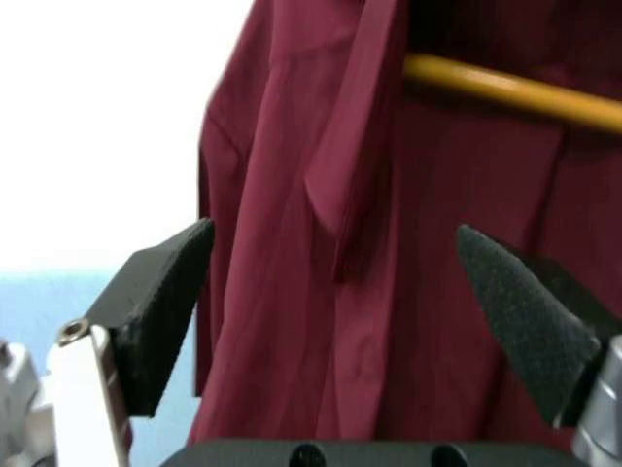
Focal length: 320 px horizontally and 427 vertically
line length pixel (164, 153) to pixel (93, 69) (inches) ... 6
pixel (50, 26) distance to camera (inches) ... 20
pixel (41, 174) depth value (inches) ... 21
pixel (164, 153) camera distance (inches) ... 23
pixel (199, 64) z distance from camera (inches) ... 23
